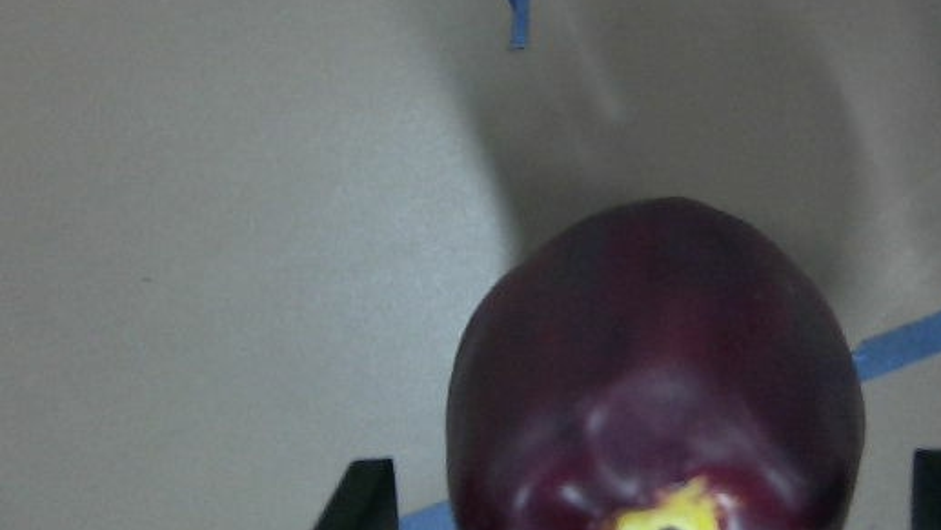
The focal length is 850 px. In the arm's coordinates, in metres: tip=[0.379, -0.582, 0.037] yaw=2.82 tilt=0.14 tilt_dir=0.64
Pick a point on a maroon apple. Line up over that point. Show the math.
Maroon apple: pixel (657, 417)
Where the gripper would land: (650, 370)
Error right in the picture ≈ 0.002 m
Error up in the picture ≈ 0.030 m (measured parallel to the ground, though from here the point appears below the landing spot)
Picture right, in the arm's axes = (cos(yaw), sin(yaw)) = (cos(2.82), sin(2.82)) = (-0.949, 0.316)
Picture up, in the arm's axes = (-sin(yaw), cos(yaw)) = (-0.316, -0.949)
Move = error right × picture right + error up × picture up = 0.002 × (-0.949, 0.316) + 0.030 × (-0.316, -0.949) = (-0.011, -0.028) m
Goal = tip + move = (0.379, -0.582) + (-0.011, -0.028) = (0.368, -0.610) m
Length of the move = √((-0.011)² + (-0.028)²) = 0.030 m
Lined up already (within 0.02 m)? 0.030 ≥ 0.02, so no
